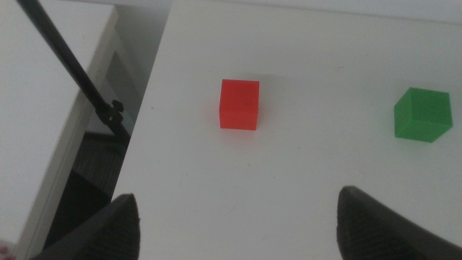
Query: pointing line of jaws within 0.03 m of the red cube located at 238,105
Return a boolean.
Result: false
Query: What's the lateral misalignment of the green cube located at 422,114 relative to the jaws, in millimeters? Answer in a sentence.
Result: In the left-right direction, the green cube located at 422,114 is displaced from the claw by 235 mm right.
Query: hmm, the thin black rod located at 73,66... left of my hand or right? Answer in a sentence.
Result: Relative to the gripper, the thin black rod located at 73,66 is on the left.
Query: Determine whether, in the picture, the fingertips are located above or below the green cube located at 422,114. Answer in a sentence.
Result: In the picture, the fingertips are below the green cube located at 422,114.
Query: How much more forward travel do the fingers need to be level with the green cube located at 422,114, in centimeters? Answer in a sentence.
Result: Along the tool axis, the green cube located at 422,114 sits beyond the tool tip by 28.5 cm.
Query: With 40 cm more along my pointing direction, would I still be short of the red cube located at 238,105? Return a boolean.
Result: false
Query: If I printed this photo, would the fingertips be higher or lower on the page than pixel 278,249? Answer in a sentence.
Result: In the photo, the fingertips appear higher than pixel 278,249.
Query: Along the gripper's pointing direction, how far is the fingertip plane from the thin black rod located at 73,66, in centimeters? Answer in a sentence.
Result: The thin black rod located at 73,66 lies ahead of the gripper tips, along the gripper axis, by 31.2 cm.
